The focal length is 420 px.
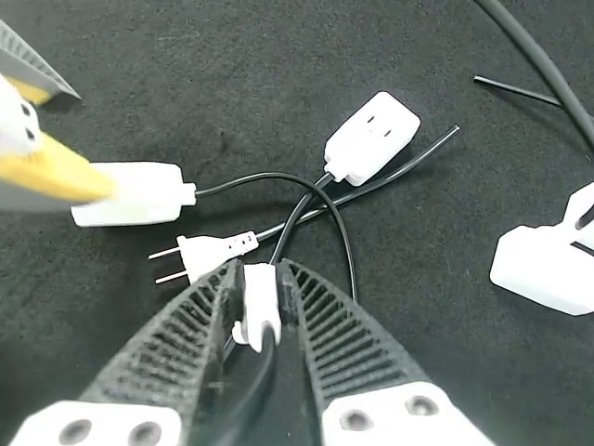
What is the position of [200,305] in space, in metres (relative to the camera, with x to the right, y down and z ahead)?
(-0.024, 0.023, 0.110)

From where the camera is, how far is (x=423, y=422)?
0.249 ft

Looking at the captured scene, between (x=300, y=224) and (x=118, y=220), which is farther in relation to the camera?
(x=300, y=224)

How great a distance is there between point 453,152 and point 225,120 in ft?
0.442

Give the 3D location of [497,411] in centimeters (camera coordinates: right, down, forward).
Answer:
(9.6, 9.1, 19.8)

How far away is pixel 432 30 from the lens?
11.05 inches

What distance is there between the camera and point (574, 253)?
0.204 meters

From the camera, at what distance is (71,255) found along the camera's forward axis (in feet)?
0.684

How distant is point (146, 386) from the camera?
0.277ft

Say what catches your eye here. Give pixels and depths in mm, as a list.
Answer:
- white outlet socket (128, 193): 190 mm
- small white plug (257, 298): 129 mm
- loose two-prong plug (211, 252): 204 mm

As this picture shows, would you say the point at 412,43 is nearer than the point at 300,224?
No

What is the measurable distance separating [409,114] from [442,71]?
0.064m

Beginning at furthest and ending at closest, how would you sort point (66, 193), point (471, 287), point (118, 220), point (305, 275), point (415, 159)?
point (415, 159) → point (471, 287) → point (118, 220) → point (66, 193) → point (305, 275)

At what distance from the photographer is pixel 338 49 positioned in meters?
0.269

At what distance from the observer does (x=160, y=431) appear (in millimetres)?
73

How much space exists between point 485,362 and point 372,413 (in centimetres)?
15.5

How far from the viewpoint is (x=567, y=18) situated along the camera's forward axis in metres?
0.295
